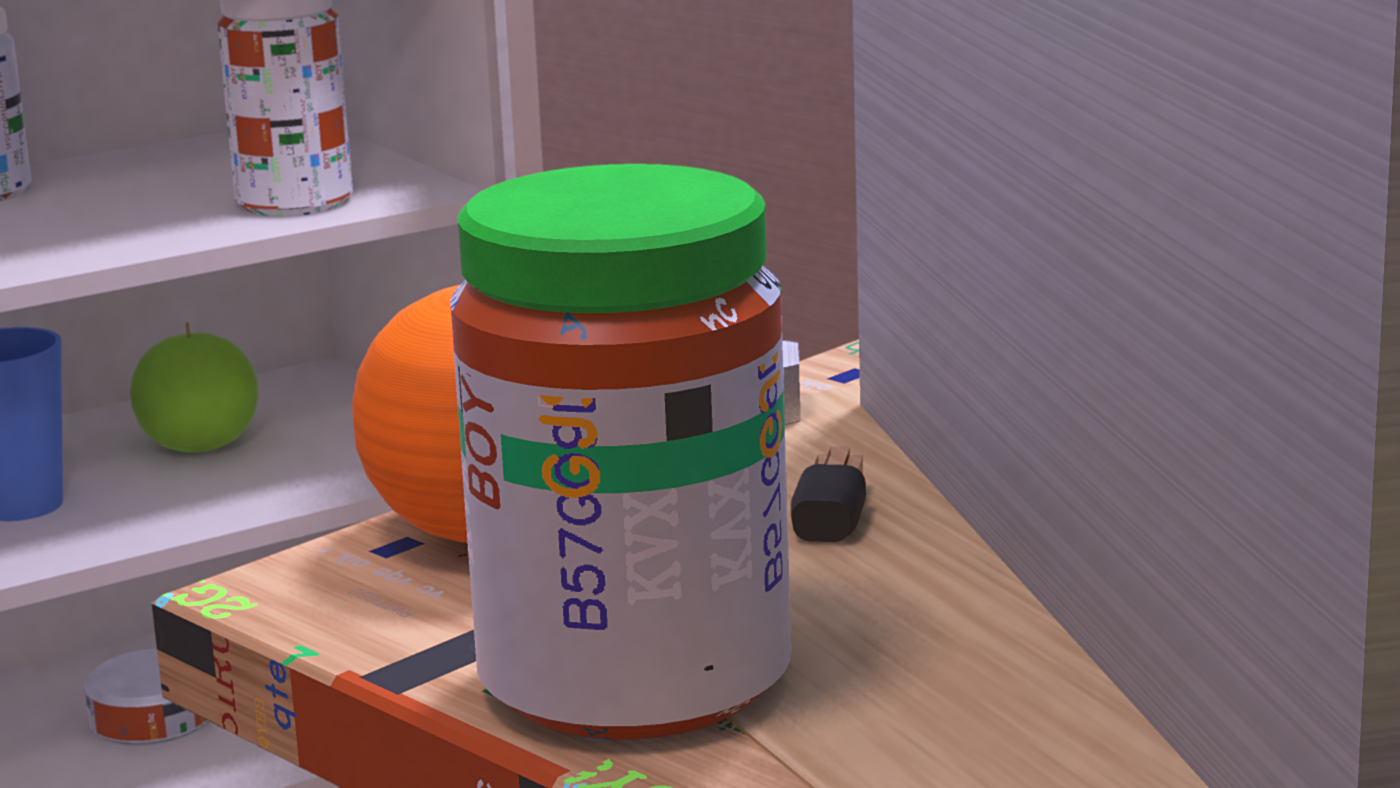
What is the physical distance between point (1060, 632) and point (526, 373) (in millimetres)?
147

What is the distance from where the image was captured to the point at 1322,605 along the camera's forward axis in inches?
17.99

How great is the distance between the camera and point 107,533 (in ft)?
5.297

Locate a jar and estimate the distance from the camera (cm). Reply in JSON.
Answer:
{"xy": [623, 447], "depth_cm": 51.9}

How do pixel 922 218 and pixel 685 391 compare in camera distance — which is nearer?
pixel 685 391

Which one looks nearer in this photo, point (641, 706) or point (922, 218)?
point (641, 706)

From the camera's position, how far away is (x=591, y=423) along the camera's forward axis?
0.518 m

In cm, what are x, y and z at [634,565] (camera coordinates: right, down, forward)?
(-1.3, 3.5, 52.7)

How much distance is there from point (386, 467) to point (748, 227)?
0.468 ft

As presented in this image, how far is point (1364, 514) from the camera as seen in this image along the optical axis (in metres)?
0.437

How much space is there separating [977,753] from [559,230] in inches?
5.38

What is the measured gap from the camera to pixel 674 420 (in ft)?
1.703

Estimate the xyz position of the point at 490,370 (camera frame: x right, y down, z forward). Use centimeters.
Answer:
(-4.2, -0.5, 52.5)

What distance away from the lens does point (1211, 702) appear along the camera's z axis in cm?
51.1

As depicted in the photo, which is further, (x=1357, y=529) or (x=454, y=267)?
(x=454, y=267)

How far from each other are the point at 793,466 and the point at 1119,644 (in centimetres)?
15.5

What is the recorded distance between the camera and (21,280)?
150.4 cm

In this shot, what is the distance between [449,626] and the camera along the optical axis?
1.991ft
